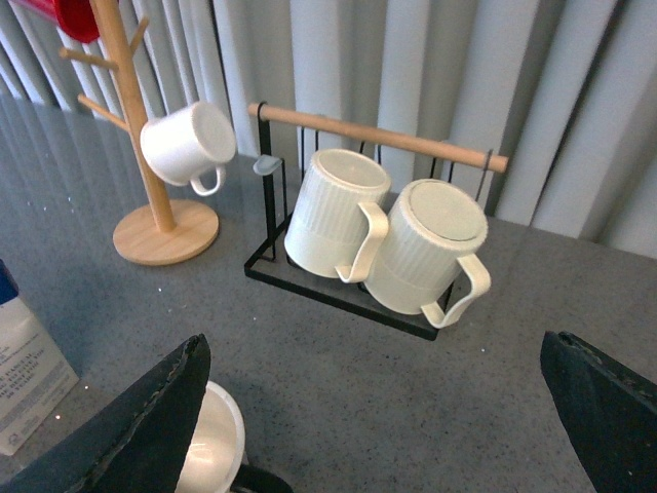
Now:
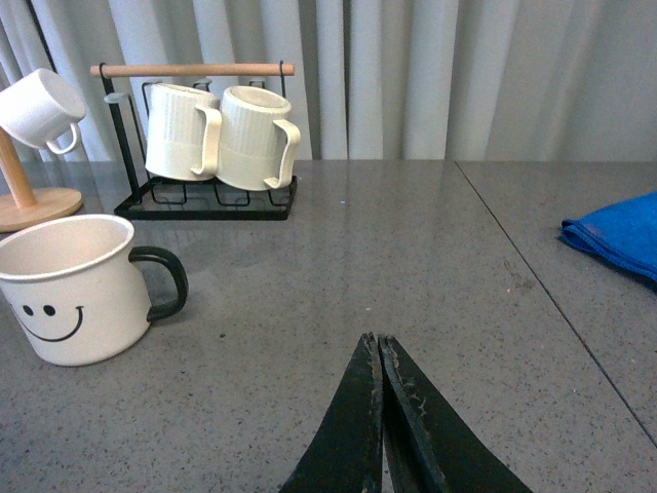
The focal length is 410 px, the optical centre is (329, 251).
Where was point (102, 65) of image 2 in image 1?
[262, 104]
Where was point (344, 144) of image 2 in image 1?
[532, 206]
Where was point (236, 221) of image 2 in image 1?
[374, 323]
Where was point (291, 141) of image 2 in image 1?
[475, 291]
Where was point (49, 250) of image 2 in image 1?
hidden
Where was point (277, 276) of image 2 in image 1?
[406, 467]
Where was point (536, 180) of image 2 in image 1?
out of view
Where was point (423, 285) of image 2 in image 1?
out of view
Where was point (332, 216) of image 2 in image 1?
[494, 351]
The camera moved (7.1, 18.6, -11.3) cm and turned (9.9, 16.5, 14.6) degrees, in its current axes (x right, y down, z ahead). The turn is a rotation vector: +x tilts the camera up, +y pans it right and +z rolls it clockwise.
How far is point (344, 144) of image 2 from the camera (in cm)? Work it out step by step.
Match in image 1: (532, 206)
Lens distortion: small
With the camera's turn undone = (532, 206) rotated by (-9.9, -16.5, -14.6) degrees = (392, 247)
Parallax in y = 247 - 144 = 103 px
Pixels from centre = 247 - 251 = -4 px
Depth = (focal length * move down - pixels from centre * move ahead) / parallax = (410 * 18.6 - (-4) * (-11.3)) / 103 = (7626 - 45.2) / 103 = 7580.8 / 103 = 73.6 cm
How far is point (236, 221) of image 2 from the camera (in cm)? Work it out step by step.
Match in image 1: (374, 323)
Lens distortion: small
With the camera's turn undone = (374, 323) rotated by (-9.9, -16.5, -14.6) degrees = (282, 400)
Parallax in y = 400 - 221 = 179 px
Pixels from centre = 400 - 251 = 149 px
Depth = (focal length * move down - pixels from centre * move ahead) / parallax = (410 * 18.6 - 149 * (-11.3)) / 179 = (7626 - (-1683.7)) / 179 = 9309.7 / 179 = 52.0 cm
